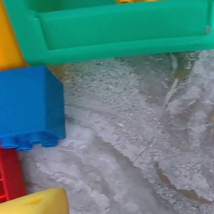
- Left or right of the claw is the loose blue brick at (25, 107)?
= left
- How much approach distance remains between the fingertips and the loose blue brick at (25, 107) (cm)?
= 5.3
